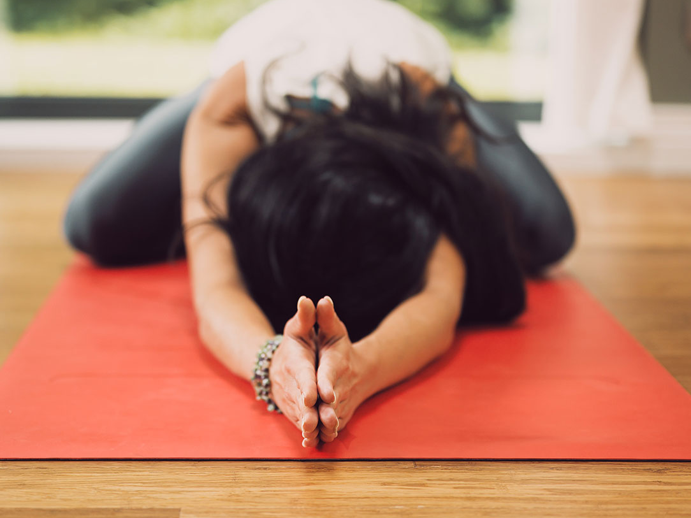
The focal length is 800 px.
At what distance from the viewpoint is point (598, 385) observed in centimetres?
123

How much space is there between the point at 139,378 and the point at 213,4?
2867 millimetres

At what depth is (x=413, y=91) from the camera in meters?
1.49

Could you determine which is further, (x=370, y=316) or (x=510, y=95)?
(x=510, y=95)

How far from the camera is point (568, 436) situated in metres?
1.07

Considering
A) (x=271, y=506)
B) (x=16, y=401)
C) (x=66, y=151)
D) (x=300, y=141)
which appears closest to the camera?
(x=271, y=506)

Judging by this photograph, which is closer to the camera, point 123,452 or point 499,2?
point 123,452

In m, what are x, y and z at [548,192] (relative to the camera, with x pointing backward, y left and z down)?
(-1.75, -0.44, -0.14)

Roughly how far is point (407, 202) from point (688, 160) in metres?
2.12

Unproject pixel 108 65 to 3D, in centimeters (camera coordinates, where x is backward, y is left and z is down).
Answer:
(-362, 108, -88)

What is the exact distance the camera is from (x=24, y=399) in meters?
1.14

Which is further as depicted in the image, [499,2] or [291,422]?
[499,2]

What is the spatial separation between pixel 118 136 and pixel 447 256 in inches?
84.1

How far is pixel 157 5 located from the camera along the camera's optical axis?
3.66 m

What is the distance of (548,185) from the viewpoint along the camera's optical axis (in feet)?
5.80

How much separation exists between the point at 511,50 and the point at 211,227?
2.42 meters

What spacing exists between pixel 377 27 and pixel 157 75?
2.35 meters

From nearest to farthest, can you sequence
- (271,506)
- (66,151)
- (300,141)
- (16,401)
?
(271,506) < (16,401) < (300,141) < (66,151)

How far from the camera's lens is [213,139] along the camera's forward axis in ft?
4.91

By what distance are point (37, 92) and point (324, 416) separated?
2791 millimetres

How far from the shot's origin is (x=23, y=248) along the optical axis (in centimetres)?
195

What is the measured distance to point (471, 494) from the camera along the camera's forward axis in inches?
36.8

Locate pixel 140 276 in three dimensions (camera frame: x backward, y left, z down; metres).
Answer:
(-1.73, 0.44, 0.04)
